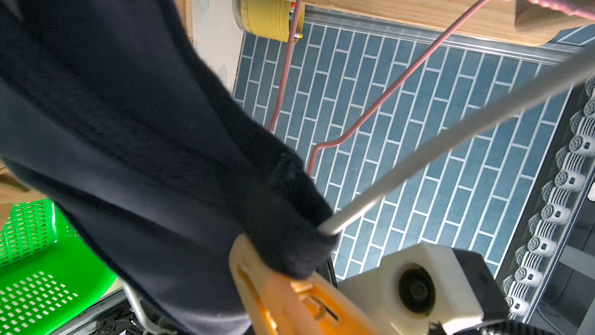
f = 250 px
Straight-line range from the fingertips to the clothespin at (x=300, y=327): 3 cm.
